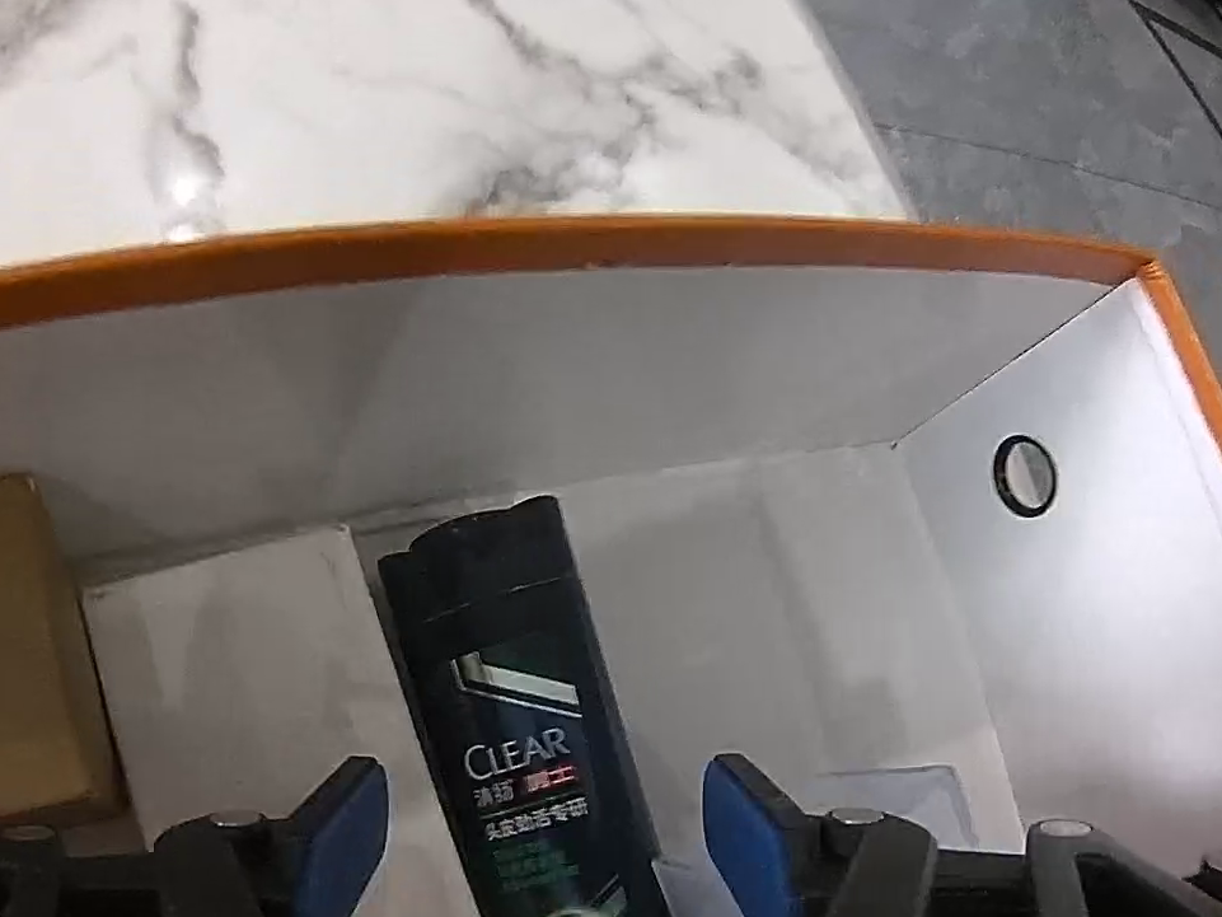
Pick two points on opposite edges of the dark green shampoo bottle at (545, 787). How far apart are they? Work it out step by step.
Real size ≈ 4.0 cm
Opposite edges: (446, 821), (631, 759)
Apparent size = sqrt((631 - 446)^2 + (821 - 759)^2) = 195 px
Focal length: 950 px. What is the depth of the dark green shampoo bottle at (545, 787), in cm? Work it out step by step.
Depth = focal length * real size / apparent size = 950 * 4.0 / 195 = 19.5 cm
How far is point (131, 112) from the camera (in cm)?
24.9
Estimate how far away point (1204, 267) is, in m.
1.23
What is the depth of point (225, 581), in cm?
18.5
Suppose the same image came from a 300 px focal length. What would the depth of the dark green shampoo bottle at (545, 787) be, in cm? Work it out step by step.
Depth = focal length * real size / apparent size = 300 * 4.0 / 195 = 6.2 cm
